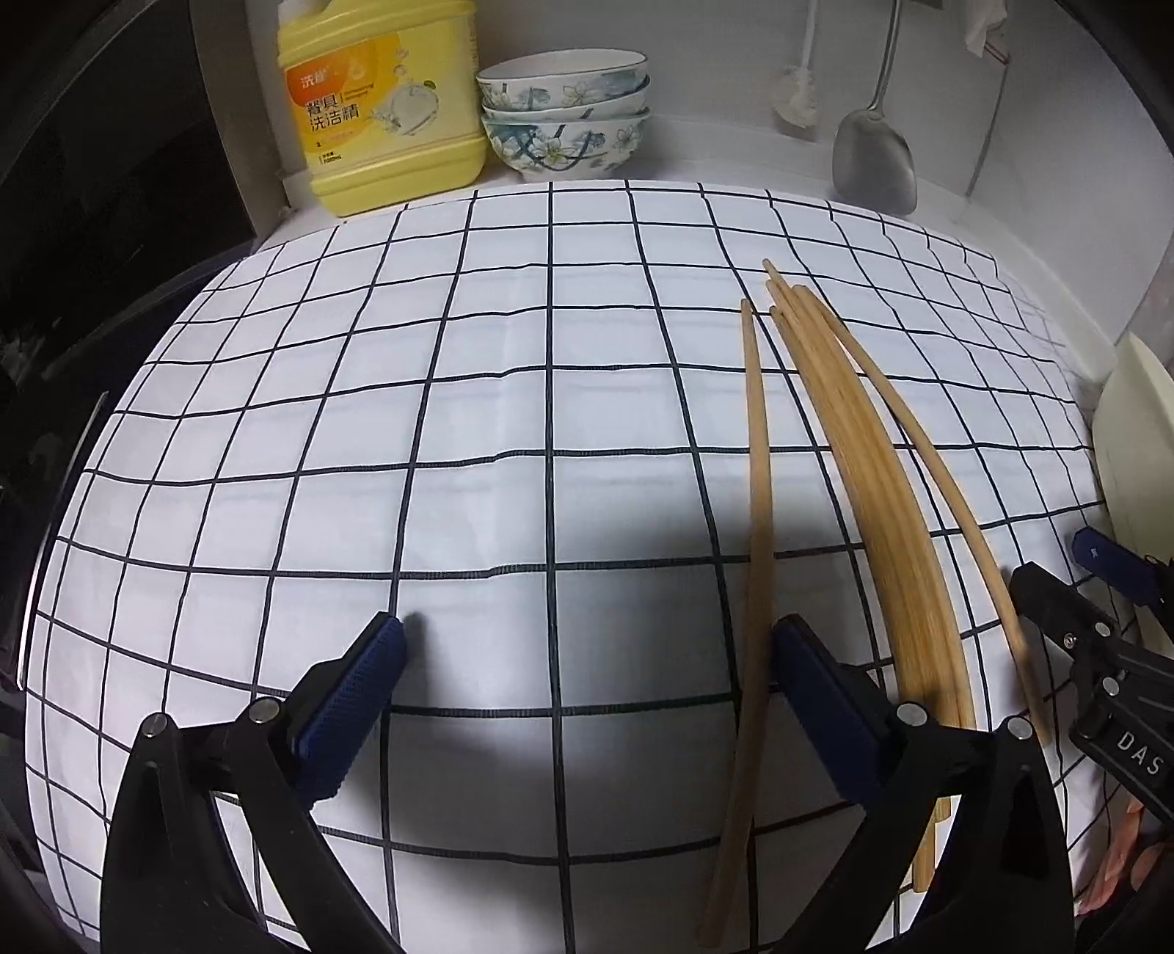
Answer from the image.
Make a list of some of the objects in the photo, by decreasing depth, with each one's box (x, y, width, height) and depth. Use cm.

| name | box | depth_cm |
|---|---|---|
| floral ceramic bowl | [483, 109, 166, 72] | 22.5 |
| floral ceramic bowl | [483, 77, 167, 46] | 20.6 |
| wooden chopstick | [697, 299, 76, 648] | 11.4 |
| wooden chopstick | [765, 263, 209, 628] | 10.8 |

